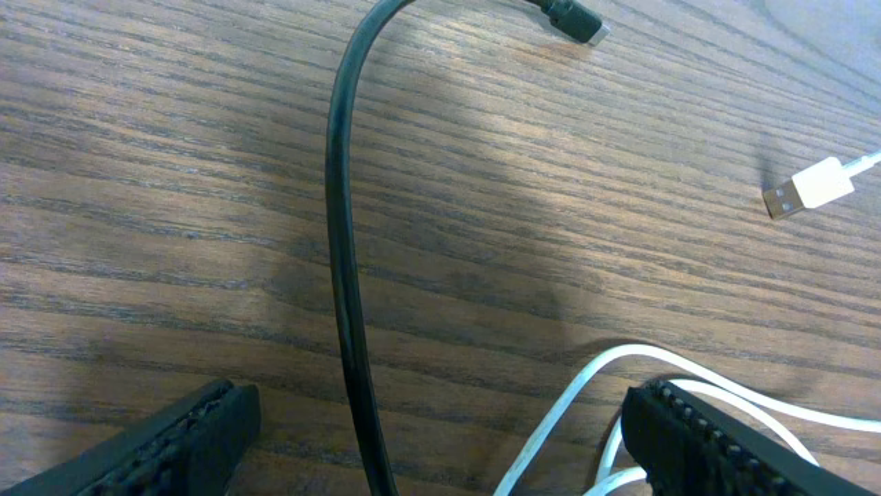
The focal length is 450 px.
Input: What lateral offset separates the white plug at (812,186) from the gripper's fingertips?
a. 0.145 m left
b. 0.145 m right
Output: b.
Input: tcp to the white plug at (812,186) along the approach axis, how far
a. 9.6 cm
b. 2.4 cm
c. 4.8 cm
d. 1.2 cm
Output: a.
